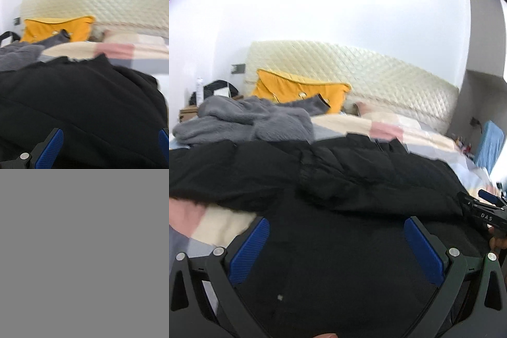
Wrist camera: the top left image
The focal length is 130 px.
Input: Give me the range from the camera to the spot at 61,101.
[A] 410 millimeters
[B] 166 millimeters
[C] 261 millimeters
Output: [B] 166 millimeters
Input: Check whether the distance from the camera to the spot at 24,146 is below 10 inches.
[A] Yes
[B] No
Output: [A] Yes
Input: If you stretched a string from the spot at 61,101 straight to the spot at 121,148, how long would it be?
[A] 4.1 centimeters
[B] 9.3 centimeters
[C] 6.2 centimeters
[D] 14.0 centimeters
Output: [B] 9.3 centimeters
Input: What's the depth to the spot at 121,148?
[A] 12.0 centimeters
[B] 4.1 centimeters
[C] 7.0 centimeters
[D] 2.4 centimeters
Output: [A] 12.0 centimeters
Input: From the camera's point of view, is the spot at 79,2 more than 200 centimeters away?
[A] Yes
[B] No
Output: [B] No
